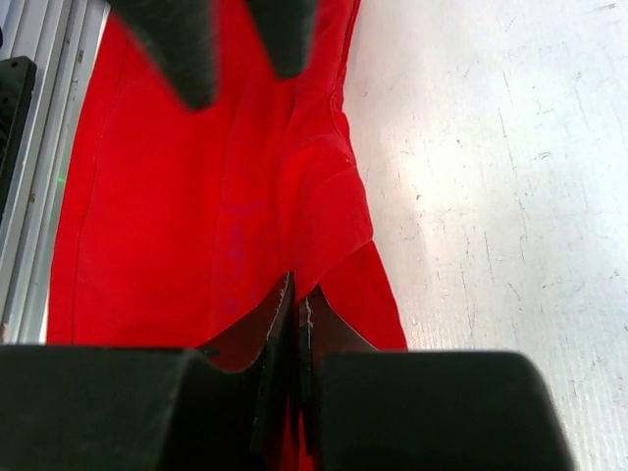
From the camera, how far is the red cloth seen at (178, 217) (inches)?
Roughly 9.7 in from the viewpoint.
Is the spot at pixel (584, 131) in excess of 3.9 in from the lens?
Yes.
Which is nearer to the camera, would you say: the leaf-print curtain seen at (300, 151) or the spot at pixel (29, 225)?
I can't find the leaf-print curtain in this picture.
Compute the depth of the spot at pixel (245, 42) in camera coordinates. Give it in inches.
Depth: 10.5 in.
